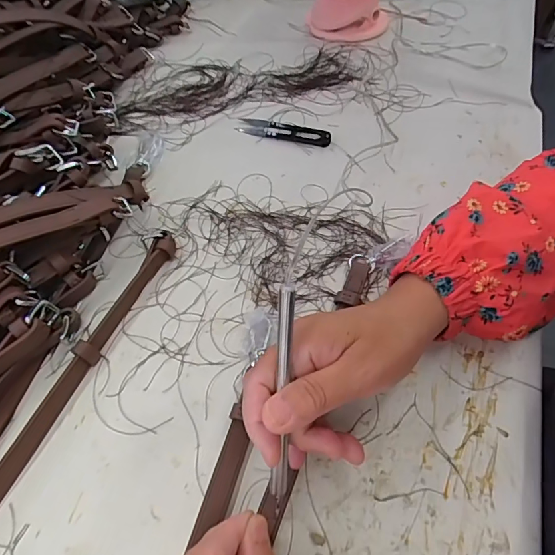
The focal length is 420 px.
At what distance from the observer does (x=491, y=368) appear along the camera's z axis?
31.5 centimetres

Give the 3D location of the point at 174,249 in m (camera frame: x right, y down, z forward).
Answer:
(-0.085, -0.026, 0.359)

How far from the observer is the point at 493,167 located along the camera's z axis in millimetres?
418

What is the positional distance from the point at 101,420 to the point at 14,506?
0.204 feet

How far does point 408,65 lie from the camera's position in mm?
483

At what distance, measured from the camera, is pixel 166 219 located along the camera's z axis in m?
0.386

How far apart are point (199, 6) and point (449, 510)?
1.996ft

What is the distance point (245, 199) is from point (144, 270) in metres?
0.114

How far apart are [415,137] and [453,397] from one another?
0.271m

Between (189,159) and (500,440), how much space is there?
0.355 metres

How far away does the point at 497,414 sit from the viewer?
29.8 cm

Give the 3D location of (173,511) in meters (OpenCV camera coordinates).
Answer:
(-0.062, 0.140, 0.278)

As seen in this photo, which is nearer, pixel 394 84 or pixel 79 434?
pixel 79 434

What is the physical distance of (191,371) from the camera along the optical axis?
1.049ft

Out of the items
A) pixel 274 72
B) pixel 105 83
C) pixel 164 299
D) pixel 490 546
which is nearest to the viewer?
pixel 490 546

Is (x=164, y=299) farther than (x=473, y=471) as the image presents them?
Yes

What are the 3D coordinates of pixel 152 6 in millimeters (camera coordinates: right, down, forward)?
(-153, -335, 496)

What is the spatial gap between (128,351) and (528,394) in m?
0.292

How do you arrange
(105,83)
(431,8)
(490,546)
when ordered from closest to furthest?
(490,546) → (105,83) → (431,8)

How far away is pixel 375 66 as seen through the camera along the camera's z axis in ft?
1.580

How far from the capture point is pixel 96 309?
13.54 inches

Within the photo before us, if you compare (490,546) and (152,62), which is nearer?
(490,546)

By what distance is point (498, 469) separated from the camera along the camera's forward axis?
28.0cm
